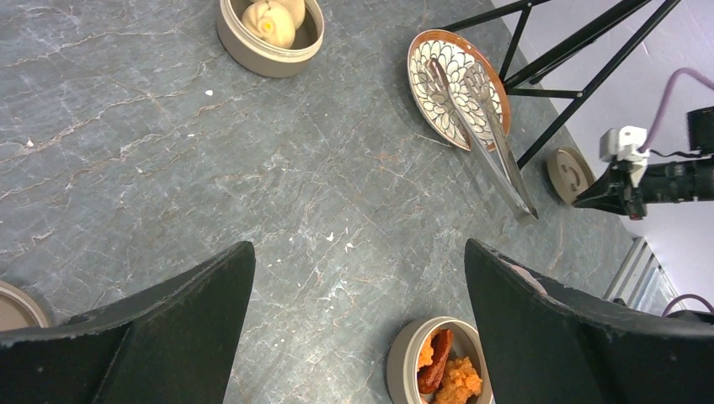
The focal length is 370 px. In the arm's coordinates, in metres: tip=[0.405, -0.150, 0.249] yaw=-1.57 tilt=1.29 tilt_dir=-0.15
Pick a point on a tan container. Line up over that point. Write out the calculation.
Tan container: at (276, 62)
Going straight down, the gripper lands at: (247, 304)
Error right in the image ~ -0.005 m, after correcting for the viewing angle (in raw pixels, the point is right of the landing spot)
Error up in the image ~ 0.251 m
Image right, in the arm's axes = (cos(yaw), sin(yaw)) = (cos(-1.57), sin(-1.57)) = (0.001, -1.000)
Image up, in the arm's axes = (-sin(yaw), cos(yaw)) = (1.000, 0.001)
Move = error right * image right + error up * image up = -0.005 * (0.001, -1.000) + 0.251 * (1.000, 0.001) = (0.251, 0.005) m
New position = tip + move = (0.405, -0.150) + (0.251, 0.005) = (0.656, -0.145) m
Distance to move = sqrt(0.251**2 + 0.005**2) = 0.251 m
Lined up to begin with (within 0.02 m)? 0.251 >= 0.02, so no
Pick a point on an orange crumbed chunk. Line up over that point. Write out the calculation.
Orange crumbed chunk: at (460, 382)
Going straight down, the gripper lands at: (247, 304)
Error right in the image ~ 0.231 m
Error up in the image ~ -0.076 m
Image right, in the arm's axes = (cos(yaw), sin(yaw)) = (cos(-1.57), sin(-1.57)) = (0.001, -1.000)
Image up, in the arm's axes = (-sin(yaw), cos(yaw)) = (1.000, 0.001)
Move = error right * image right + error up * image up = 0.231 * (0.001, -1.000) + (-0.076) * (1.000, 0.001) = (-0.076, -0.231) m
New position = tip + move = (0.405, -0.150) + (-0.076, -0.231) = (0.329, -0.381) m
Distance to move = sqrt((-0.076)**2 + (-0.231)**2) = 0.243 m
Lined up to begin with (within 0.02 m)? 0.243 >= 0.02, so no
